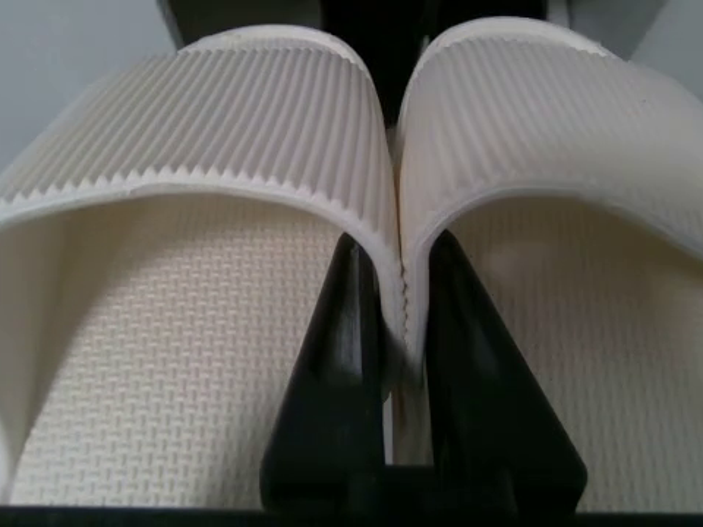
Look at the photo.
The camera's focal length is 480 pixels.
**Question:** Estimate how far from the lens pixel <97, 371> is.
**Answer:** 12.8 cm.

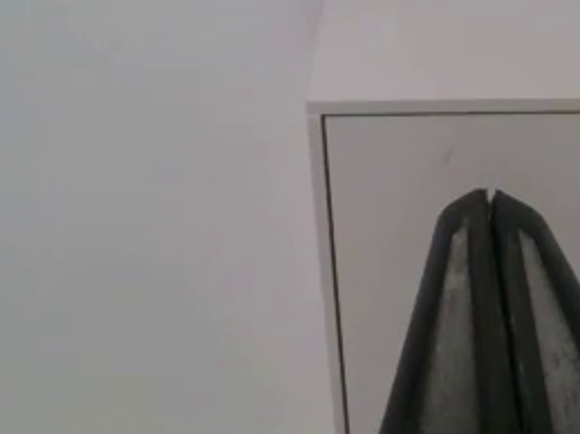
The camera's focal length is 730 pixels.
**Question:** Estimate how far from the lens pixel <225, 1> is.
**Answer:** 82.7 cm.

